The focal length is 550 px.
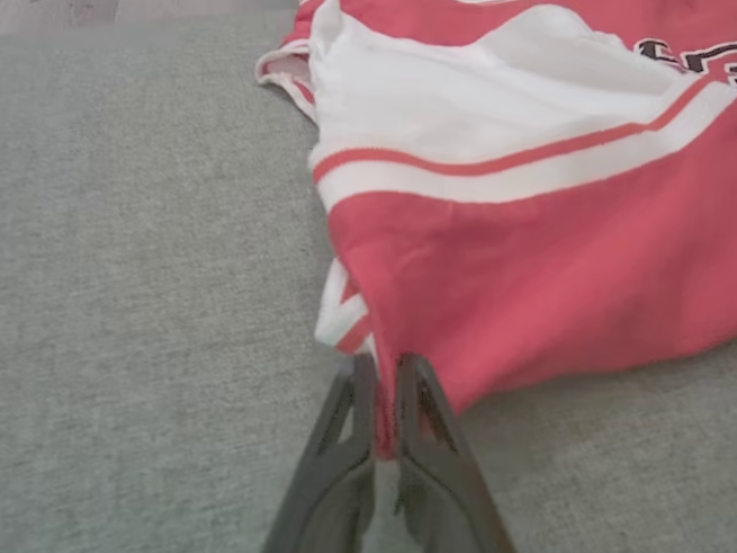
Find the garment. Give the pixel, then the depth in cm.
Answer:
[677, 213], 14.2 cm

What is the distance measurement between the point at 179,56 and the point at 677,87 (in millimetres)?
184

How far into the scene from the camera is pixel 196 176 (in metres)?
0.17

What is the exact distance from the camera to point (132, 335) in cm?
13.2

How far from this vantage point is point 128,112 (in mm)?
198

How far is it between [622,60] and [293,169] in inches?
4.54

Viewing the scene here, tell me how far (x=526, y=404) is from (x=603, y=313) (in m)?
0.03

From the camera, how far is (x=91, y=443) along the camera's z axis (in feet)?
0.38

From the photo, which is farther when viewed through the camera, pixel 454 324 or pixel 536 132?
pixel 536 132

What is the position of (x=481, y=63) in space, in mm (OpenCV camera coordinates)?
(38, -71, 191)

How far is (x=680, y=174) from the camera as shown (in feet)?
0.50

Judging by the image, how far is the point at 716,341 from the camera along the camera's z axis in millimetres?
131

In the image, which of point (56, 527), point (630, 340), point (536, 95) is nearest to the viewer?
point (56, 527)

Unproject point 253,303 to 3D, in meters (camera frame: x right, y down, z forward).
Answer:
(-0.029, 0.007, 0.139)

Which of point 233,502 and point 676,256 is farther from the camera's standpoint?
point 676,256

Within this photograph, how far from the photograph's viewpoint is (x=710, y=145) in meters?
0.16

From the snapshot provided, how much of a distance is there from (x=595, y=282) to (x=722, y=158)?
73 millimetres

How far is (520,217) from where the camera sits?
12.9 cm
